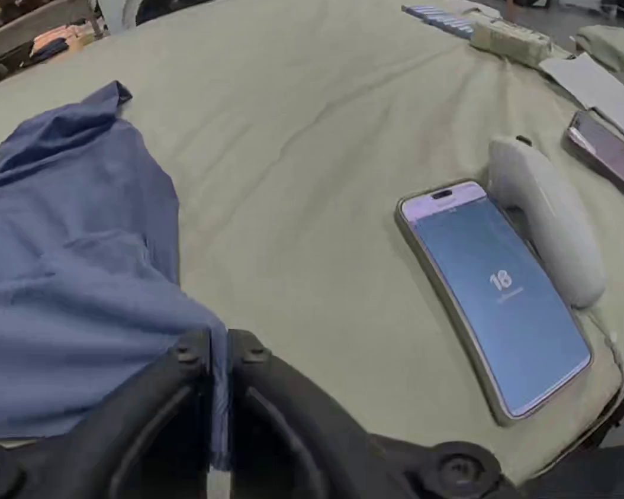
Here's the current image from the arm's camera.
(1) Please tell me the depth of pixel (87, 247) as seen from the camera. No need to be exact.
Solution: about 172 mm
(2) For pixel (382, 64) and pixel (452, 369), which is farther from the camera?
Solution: pixel (382, 64)
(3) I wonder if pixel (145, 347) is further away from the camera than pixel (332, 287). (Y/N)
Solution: N
